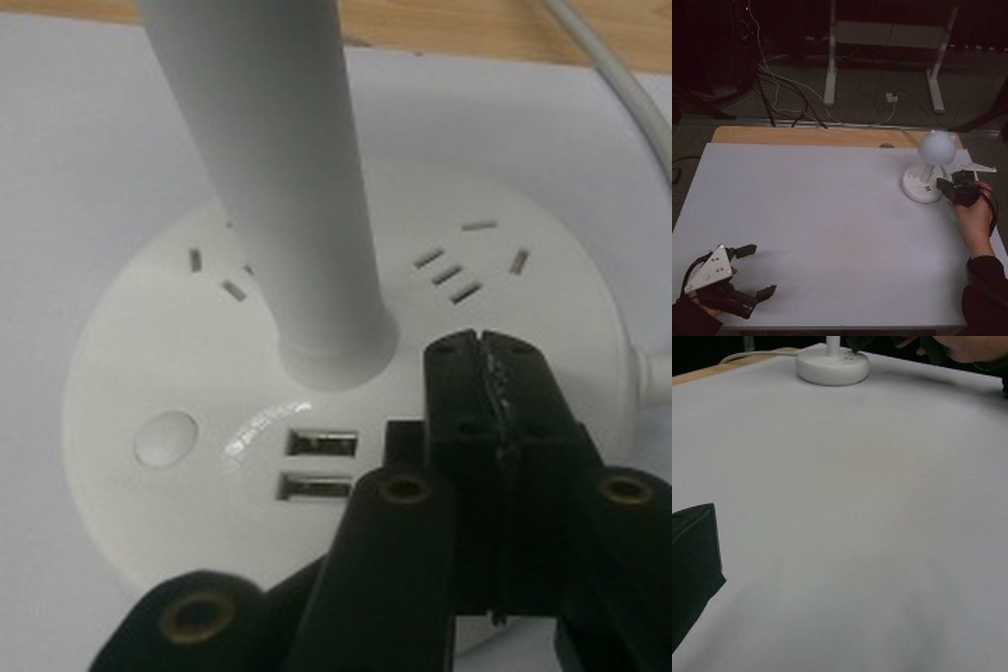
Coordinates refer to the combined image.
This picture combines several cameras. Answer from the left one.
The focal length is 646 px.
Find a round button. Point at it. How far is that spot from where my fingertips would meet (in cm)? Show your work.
Where the fingertips would meet: at (464, 392), depth: about 11.2 cm
Round button: at (164, 439), depth: about 12.3 cm
Forward = object depth - fingertip depth = 12.3 - 11.2 = 1.1 cm
Right of the fingertips: about -5.6 cm
Down from the fingertips: about 1.0 cm
Total distance = sqrt(forward^2 + right^2 + down^2) = sqrt(1.1^2 + (-5.6)^2 + 1.0^2) = 5.8 cm
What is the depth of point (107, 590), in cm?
13.6
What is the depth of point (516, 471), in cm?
7.6
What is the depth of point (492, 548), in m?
0.08
